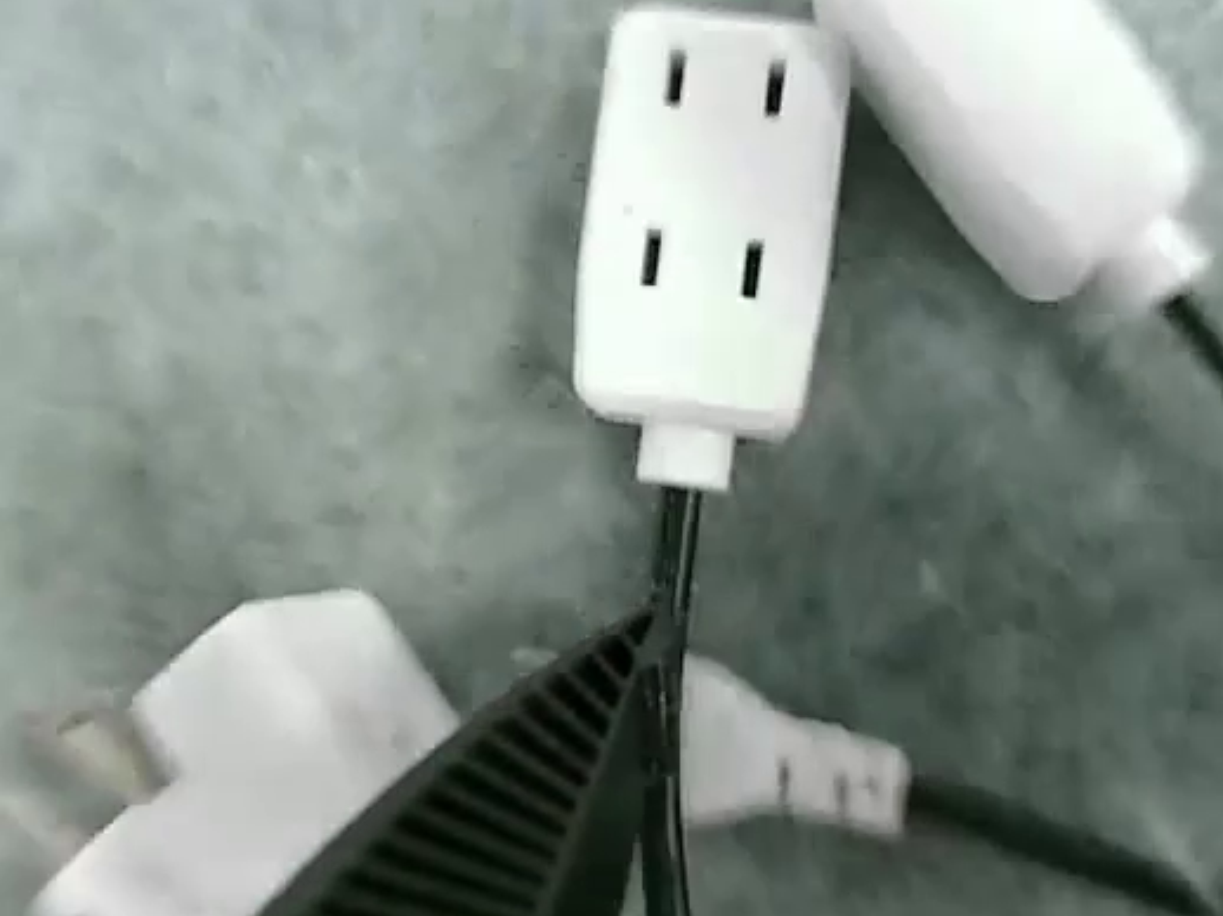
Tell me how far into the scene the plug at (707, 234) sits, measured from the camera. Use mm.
128 mm
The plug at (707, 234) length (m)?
0.057 m
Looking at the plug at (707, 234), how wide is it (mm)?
31 mm
